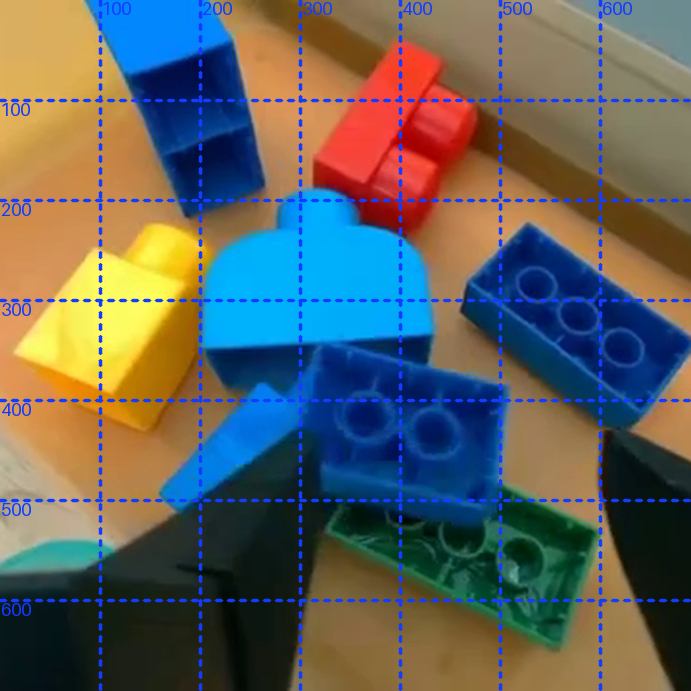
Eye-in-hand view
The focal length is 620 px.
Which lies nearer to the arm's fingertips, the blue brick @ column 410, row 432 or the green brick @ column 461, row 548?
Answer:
The blue brick
